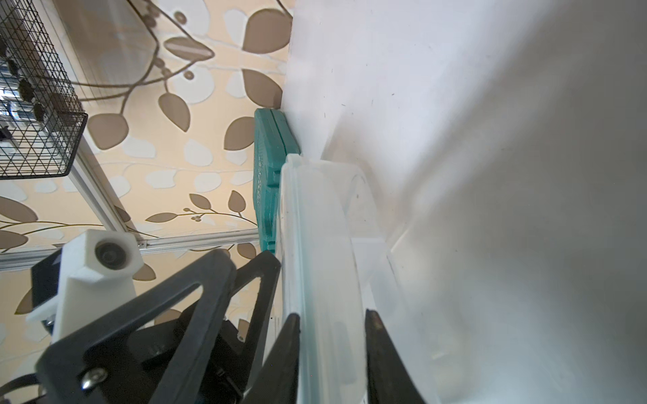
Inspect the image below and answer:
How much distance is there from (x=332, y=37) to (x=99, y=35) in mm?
387

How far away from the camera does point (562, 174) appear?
0.275 feet

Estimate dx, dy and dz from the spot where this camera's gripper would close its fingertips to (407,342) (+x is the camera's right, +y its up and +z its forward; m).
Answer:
(0.055, -0.044, 0.064)

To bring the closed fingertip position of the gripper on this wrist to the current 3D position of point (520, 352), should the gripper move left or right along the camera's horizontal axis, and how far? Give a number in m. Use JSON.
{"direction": "right", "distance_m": 0.085}

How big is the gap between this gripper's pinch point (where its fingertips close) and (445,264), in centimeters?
7.9

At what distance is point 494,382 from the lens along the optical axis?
0.364 feet

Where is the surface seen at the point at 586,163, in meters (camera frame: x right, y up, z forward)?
(0.089, 0.011, 0.078)

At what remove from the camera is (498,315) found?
0.108 meters

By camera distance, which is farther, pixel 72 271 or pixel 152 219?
pixel 152 219

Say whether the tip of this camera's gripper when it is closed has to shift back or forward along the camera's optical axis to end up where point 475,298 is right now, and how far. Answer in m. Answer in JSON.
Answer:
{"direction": "forward", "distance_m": 0.023}

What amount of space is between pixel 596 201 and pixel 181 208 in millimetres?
812

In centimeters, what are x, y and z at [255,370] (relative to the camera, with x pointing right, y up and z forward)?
(-4.7, -10.4, 14.6)

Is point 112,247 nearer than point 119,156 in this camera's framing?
Yes

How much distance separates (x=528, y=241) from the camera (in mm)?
95

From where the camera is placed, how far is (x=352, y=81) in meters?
0.213

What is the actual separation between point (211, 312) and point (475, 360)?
0.136 m

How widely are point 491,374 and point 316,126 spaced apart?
10.87 inches

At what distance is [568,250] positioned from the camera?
3.32 inches

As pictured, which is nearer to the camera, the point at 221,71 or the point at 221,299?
the point at 221,299

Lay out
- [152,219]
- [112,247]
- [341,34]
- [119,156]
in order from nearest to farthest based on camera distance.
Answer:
[112,247], [341,34], [119,156], [152,219]

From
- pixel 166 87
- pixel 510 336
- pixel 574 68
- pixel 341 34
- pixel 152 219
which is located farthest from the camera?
pixel 152 219

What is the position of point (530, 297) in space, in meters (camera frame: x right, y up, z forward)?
(0.086, -0.039, 0.096)

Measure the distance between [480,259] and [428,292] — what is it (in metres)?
0.043

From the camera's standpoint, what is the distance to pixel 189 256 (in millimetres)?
793

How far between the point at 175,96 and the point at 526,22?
1.771 feet

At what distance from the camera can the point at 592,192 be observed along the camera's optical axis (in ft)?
0.254

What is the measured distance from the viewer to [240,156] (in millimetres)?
598
